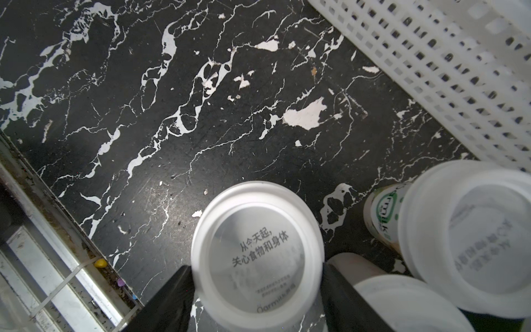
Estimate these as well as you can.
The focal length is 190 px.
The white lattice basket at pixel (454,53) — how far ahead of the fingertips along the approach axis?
Around 0.064 m.
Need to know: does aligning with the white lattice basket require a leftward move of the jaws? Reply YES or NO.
NO.
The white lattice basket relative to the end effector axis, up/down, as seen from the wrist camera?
Up: 0.095 m.
